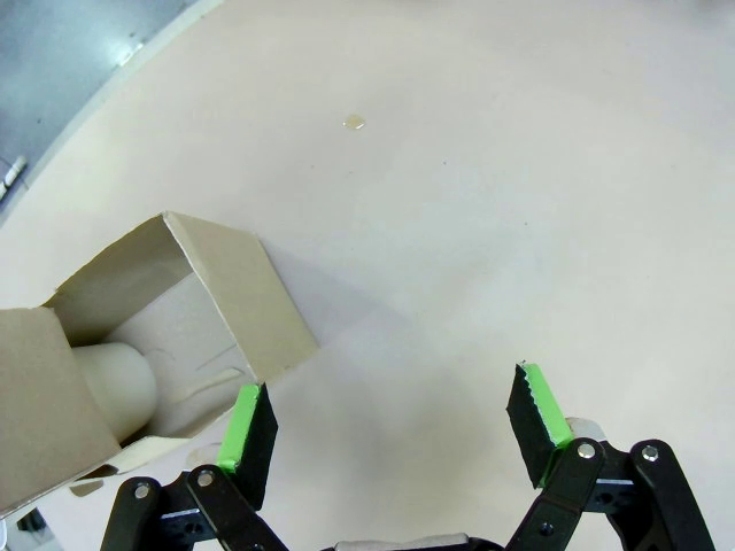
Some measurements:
Input: Tell me if the carrier at pixel (x=230, y=287) is farther away than point (x=298, y=249). True or false?
Output: False.
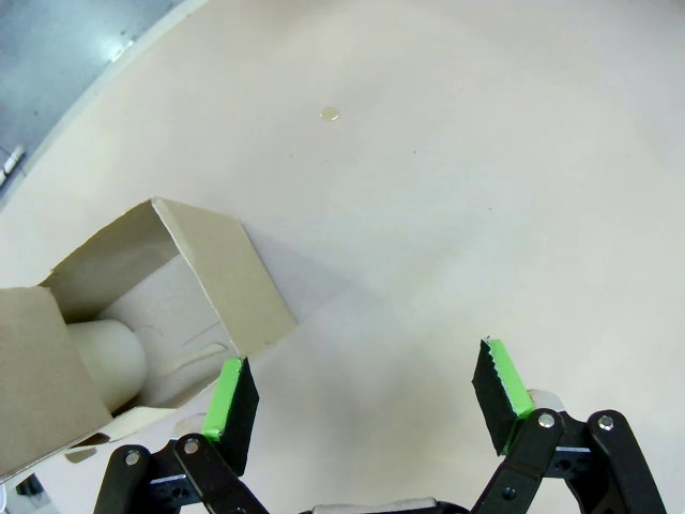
Input: Tell me if the small stain at pixel (x=331, y=114) is farther away than the brown cardboard carrier at pixel (x=209, y=267). True or false?
Output: True.
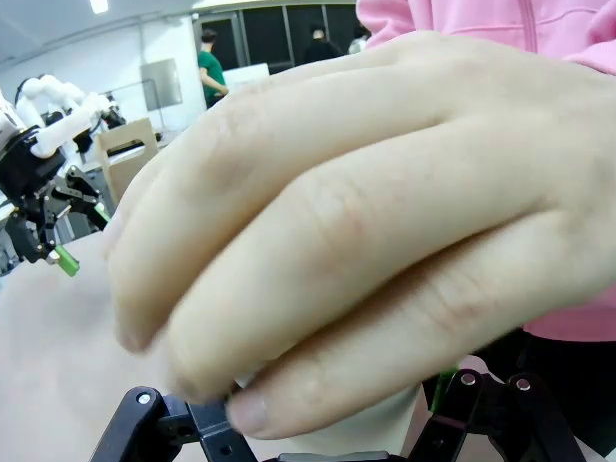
Input: Tell me if point (x=147, y=235) is farther away than point (x=288, y=44). True or false?
Output: False.
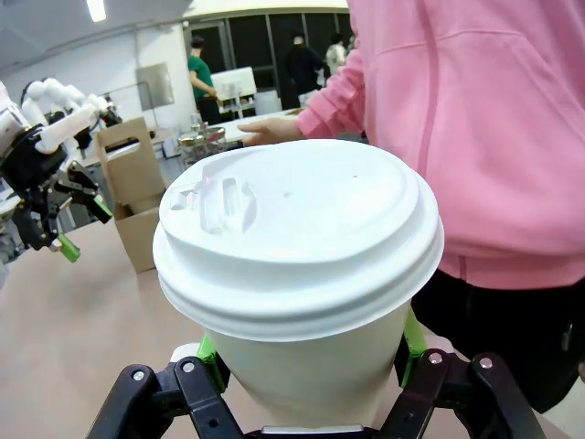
Input: Tell me if the brown carrier at pixel (x=138, y=201) is farther away than the cup at pixel (x=302, y=275). True or false?
Output: True.
